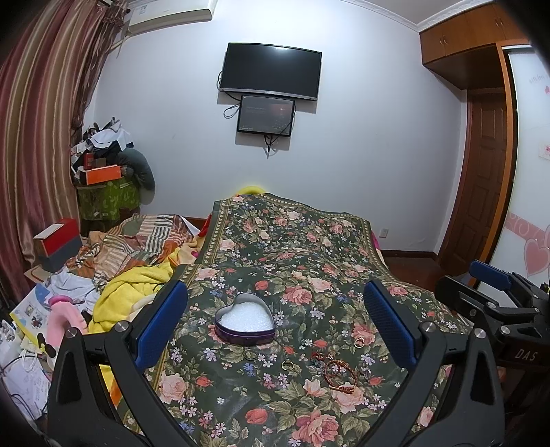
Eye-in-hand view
Can you see a striped quilt? Format: JSON
Answer: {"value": true}
Where in the image can you see a purple heart-shaped tin? Format: JSON
Answer: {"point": [245, 323]}
How far is the spot at pixel 119,179 to the spot at pixel 94,217, in inches? No need to be exact. Format: JSON
Answer: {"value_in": 14}
Find a yellow blanket and give the pixel. Format: JSON
Answer: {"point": [131, 292]}
